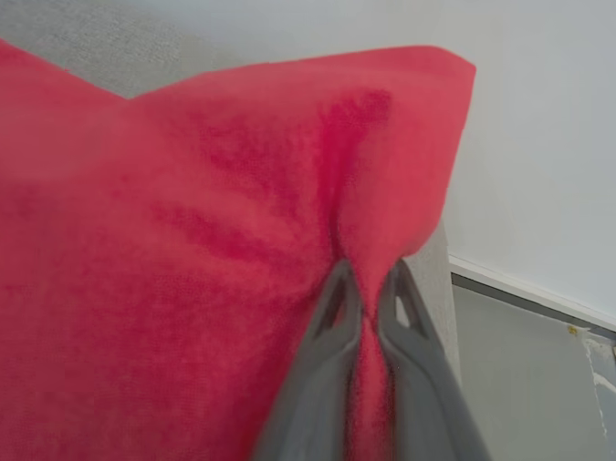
In this image, which is closer: point [540, 112] or point [488, 189]? Answer in a sentence.
Answer:
Point [540, 112] is closest.
between point [242, 53] and point [593, 213] which is further from camera
Answer in a sentence.
Answer:
That's point [593, 213].
How far from the camera would you say point [322, 25] is, in inches? Tell me briefly.
Answer:
Roughly 14.4 in from the viewpoint.
Report the depth value at point [576, 242]. Measure in inches. Tell me briefly.
Answer:
Somewhere near 21.0 in.
Now find how far point [242, 53] is from point [322, 25]. Measure in inches. Answer in a sentence.
Answer:
It's about 2.9 in.
